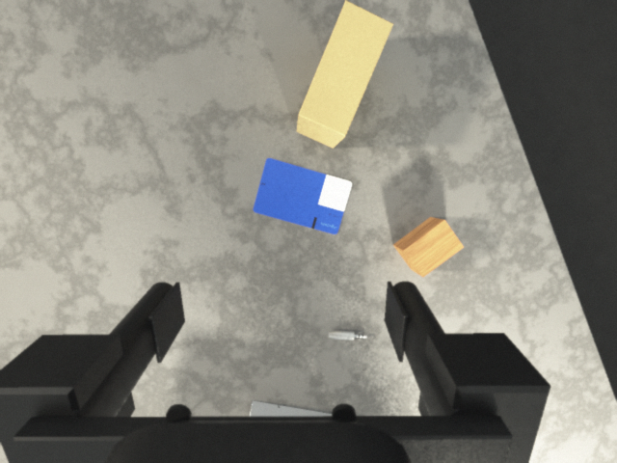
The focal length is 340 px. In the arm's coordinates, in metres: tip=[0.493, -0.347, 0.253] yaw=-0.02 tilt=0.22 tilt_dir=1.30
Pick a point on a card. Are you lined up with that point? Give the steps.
Card: pixel (302, 196)
Going straight down, the gripper lands at: (287, 234)
Error right in the picture ≈ 0.014 m
Error up in the picture ≈ 0.037 m
Picture right, in the arm's axes = (cos(yaw), sin(yaw)) = (cos(-0.02), sin(-0.02)) = (1.000, -0.020)
Picture up, in the arm's axes = (-sin(yaw), cos(yaw)) = (0.020, 1.000)
Move = error right * picture right + error up * picture up = 0.014 * (1.000, -0.020) + 0.037 * (0.020, 1.000) = (0.015, 0.037) m
New position = tip + move = (0.493, -0.347) + (0.015, 0.037) = (0.508, -0.310) m
Distance to move = sqrt(0.015^2 + 0.037^2) = 0.040 m
Lined up (within 0.02 m)? 0.040 >= 0.02, so no
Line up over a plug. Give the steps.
Plug: pixel (344, 335)
Going straight down, the gripper lands at: (287, 234)
Error right in the picture ≈ 0.055 m
Error up in the picture ≈ -0.101 m
Picture right, in the arm's axes = (cos(yaw), sin(yaw)) = (cos(-0.02), sin(-0.02)) = (1.000, -0.020)
Picture up, in the arm's axes = (-sin(yaw), cos(yaw)) = (0.020, 1.000)
Move = error right * picture right + error up * picture up = 0.055 * (1.000, -0.020) + (-0.101) * (0.020, 1.000) = (0.053, -0.102) m
New position = tip + move = (0.493, -0.347) + (0.053, -0.102) = (0.546, -0.449) m
Distance to move = sqrt(0.053^2 + (-0.102)^2) = 0.115 m
Lined up already (within 0.02 m)? 0.115 >= 0.02, so no
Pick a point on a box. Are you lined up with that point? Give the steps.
Box: pixel (342, 74)
Going straight down, the gripper lands at: (287, 234)
Error right in the picture ≈ 0.041 m
Error up in the picture ≈ 0.127 m
Picture right, in the arm's axes = (cos(yaw), sin(yaw)) = (cos(-0.02), sin(-0.02)) = (1.000, -0.020)
Picture up, in the arm's axes = (-sin(yaw), cos(yaw)) = (0.020, 1.000)
Move = error right * picture right + error up * picture up = 0.041 * (1.000, -0.020) + 0.127 * (0.020, 1.000) = (0.044, 0.126) m
New position = tip + move = (0.493, -0.347) + (0.044, 0.126) = (0.537, -0.221) m
Distance to move = sqrt(0.044^2 + 0.126^2) = 0.133 m
Lined up (within 0.02 m)? 0.133 >= 0.02, so no
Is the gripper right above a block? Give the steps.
Block: pixel (428, 246)
Going straight down, the gripper lands at: (287, 234)
Error right in the picture ≈ 0.128 m
Error up in the picture ≈ -0.008 m
Picture right, in the arm's axes = (cos(yaw), sin(yaw)) = (cos(-0.02), sin(-0.02)) = (1.000, -0.020)
Picture up, in the arm's axes = (-sin(yaw), cos(yaw)) = (0.020, 1.000)
Move = error right * picture right + error up * picture up = 0.128 * (1.000, -0.020) + (-0.008) * (0.020, 1.000) = (0.128, -0.011) m
New position = tip + move = (0.493, -0.347) + (0.128, -0.011) = (0.621, -0.358) m
Distance to move = sqrt(0.128^2 + (-0.011)^2) = 0.128 m
Lined up (within 0.02 m)? 0.128 >= 0.02, so no
